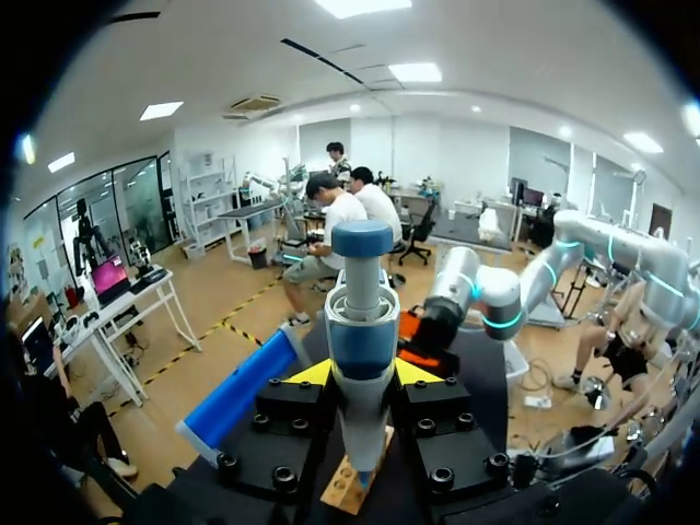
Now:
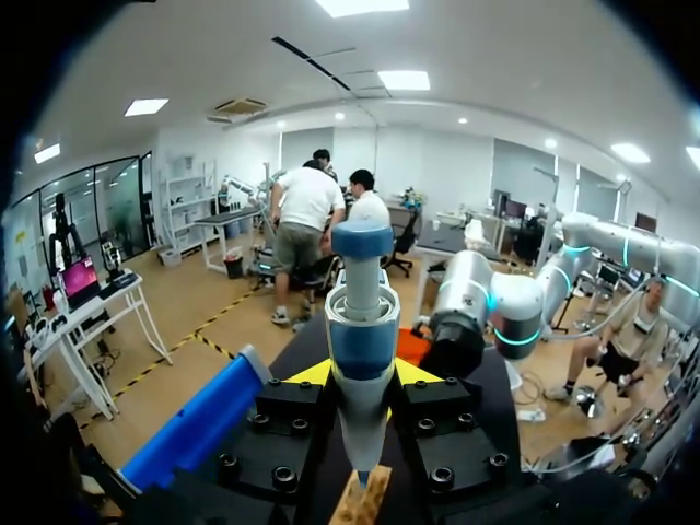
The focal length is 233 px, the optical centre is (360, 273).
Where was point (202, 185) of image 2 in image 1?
[223, 180]
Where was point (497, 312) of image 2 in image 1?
[481, 300]
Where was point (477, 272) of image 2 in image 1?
[466, 266]
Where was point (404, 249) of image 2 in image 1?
[422, 238]
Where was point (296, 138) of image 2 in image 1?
[314, 130]
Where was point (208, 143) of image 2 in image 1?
[225, 140]
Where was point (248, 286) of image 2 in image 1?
[273, 275]
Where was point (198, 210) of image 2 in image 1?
[220, 204]
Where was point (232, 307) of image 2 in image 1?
[258, 296]
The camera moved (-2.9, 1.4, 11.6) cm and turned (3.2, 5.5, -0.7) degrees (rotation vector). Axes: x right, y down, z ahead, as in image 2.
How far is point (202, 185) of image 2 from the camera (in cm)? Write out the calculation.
Match in image 1: (223, 180)
Lens distortion: too large to triangulate
Estimated depth: about 366.1 cm
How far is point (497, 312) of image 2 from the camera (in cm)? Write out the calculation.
Match in image 1: (481, 300)
Lens distortion: too large to triangulate
Estimated depth: about 36.0 cm
